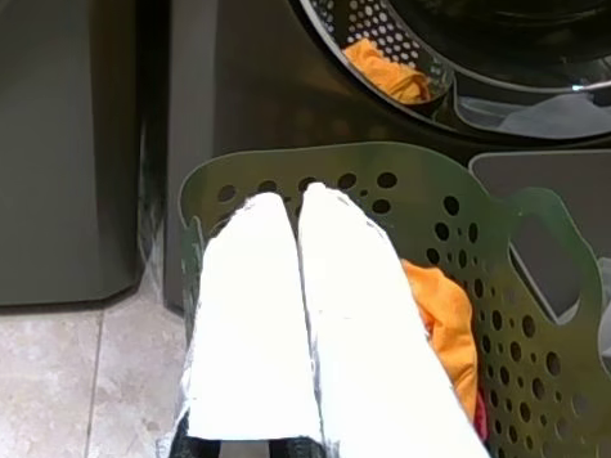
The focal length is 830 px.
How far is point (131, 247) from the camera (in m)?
0.996
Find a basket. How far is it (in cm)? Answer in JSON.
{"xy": [562, 423], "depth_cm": 63.0}
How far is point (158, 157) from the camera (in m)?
0.938
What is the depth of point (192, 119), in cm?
83.7
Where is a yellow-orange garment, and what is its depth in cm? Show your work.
Pixel: (403, 82)
Opposite edges: (346, 47), (429, 100)
Apparent size = sqrt((429 - 346)^2 + (100 - 47)^2) = 98 px
Real size: about 9.7 cm
Distance = focal length * real size / apparent size = 830 * 9.7 / 98 = 82.2 cm
